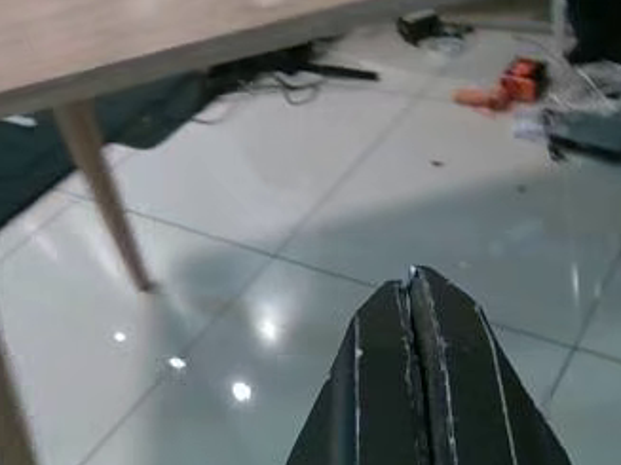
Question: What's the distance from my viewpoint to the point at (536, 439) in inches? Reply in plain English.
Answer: Around 3.0 inches.

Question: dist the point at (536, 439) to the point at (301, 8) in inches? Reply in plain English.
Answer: My estimate is 15.7 inches.

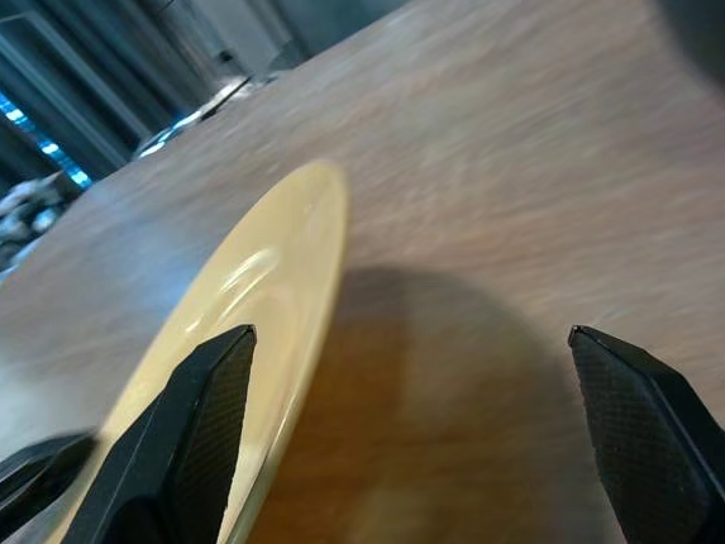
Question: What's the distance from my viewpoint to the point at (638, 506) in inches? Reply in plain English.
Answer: Around 3.2 inches.

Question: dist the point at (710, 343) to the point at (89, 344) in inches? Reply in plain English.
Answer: My estimate is 12.8 inches.

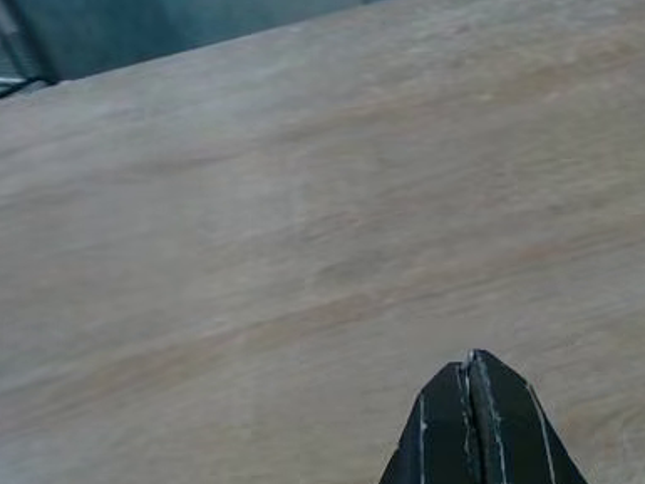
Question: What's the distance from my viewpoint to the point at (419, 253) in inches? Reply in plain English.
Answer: Around 10.9 inches.

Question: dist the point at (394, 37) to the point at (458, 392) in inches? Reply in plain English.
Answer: My estimate is 17.6 inches.

